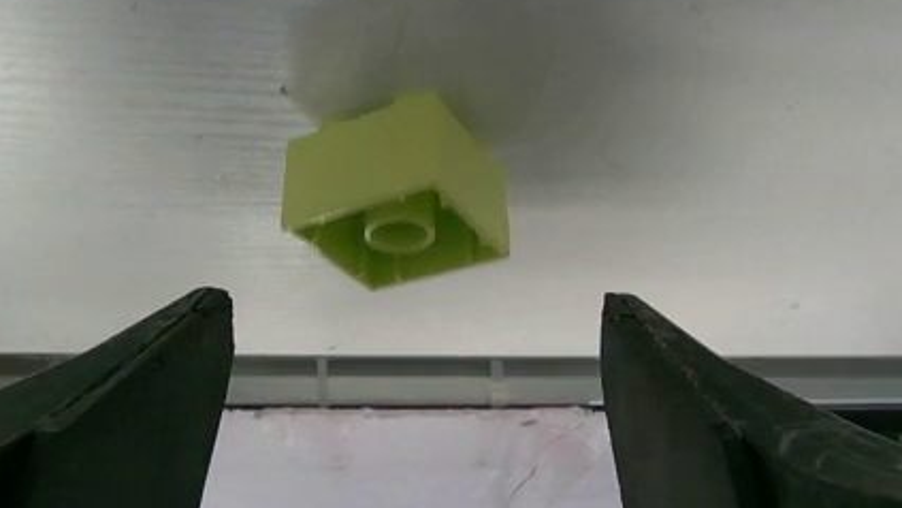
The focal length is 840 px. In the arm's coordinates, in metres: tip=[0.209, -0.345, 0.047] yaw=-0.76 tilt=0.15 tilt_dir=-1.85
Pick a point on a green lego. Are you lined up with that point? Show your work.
Green lego: at (389, 191)
Spot straight below the gripper: (409, 246)
Offset right in the image ~ -0.002 m
Offset up in the image ~ 0.018 m
Image right, in the arm's axes = (cos(yaw), sin(yaw)) = (cos(-0.76), sin(-0.76)) = (0.725, -0.689)
Image up, in the arm's axes = (-sin(yaw), cos(yaw)) = (0.689, 0.725)
Move = offset right * image right + offset up * image up = -0.002 * (0.725, -0.689) + 0.018 * (0.689, 0.725) = (0.011, 0.014) m
Target = tip + move = (0.209, -0.345) + (0.011, 0.014) = (0.220, -0.331) m
Distance to move = sqrt(0.011**2 + 0.014**2) = 0.018 m
Lined up (within 0.02 m)? 0.018 < 0.02, so yes
